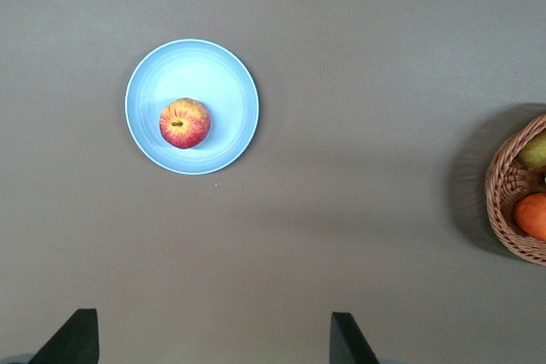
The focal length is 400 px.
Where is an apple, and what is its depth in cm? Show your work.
Position in the image: (186, 116)
Endpoints: (160, 123), (209, 123)
Apparent size = 209 - 160 = 49 px
Real size ≈ 7.0 cm
Depth = focal length * real size / apparent size = 400 * 7.0 / 49 = 57.1 cm
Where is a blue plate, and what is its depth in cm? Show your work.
Position in the image: (197, 69)
Endpoints: (192, 39), (192, 174)
Apparent size = 174 - 39 = 135 px
Real size ≈ 19.9 cm
Depth = focal length * real size / apparent size = 400 * 19.9 / 135 = 59.0 cm
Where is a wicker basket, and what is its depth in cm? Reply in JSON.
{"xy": [508, 181], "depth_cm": 60.7}
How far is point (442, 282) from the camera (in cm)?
67.4
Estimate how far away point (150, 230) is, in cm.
65.7
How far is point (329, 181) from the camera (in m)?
0.63
